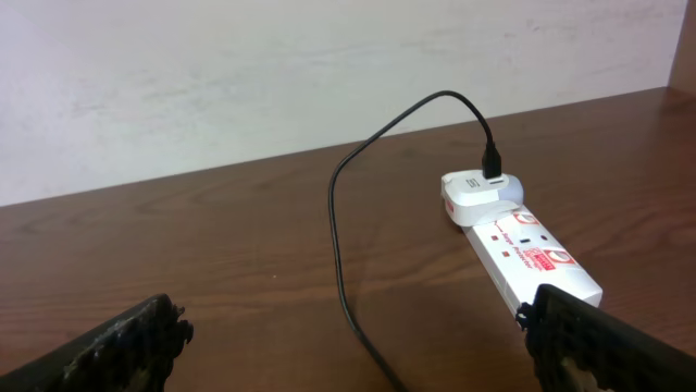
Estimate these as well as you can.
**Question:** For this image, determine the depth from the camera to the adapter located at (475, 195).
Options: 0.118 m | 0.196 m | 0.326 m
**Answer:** 0.326 m

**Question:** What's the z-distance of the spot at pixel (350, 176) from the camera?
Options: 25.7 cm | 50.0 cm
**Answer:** 50.0 cm

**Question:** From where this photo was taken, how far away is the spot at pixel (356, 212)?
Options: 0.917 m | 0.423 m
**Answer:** 0.423 m

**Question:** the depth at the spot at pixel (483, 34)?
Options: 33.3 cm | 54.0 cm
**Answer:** 54.0 cm

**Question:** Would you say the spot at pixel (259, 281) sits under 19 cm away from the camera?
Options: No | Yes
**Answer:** No

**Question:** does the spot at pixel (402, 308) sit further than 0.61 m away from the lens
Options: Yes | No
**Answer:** No

